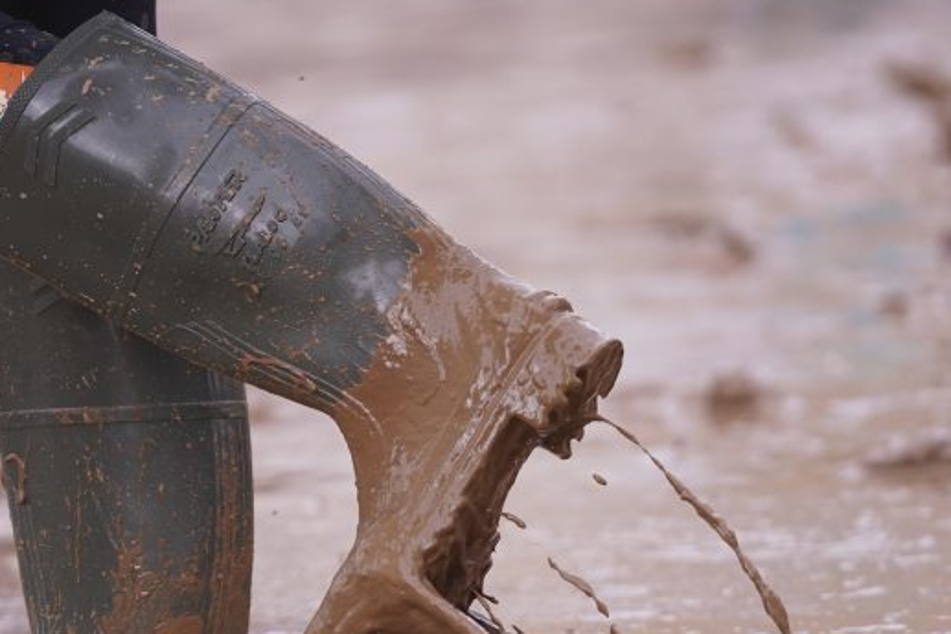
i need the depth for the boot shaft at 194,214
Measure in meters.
The depth is 2.2 meters.
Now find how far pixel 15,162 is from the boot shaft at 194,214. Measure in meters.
Roughly 0.1 meters in a straight line.
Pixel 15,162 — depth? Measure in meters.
2.2 meters.
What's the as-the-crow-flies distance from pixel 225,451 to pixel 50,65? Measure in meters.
~0.3 meters
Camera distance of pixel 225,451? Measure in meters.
Pixel 225,451 sits about 2.5 meters away.
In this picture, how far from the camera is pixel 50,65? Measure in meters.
I'd estimate 2.2 meters.
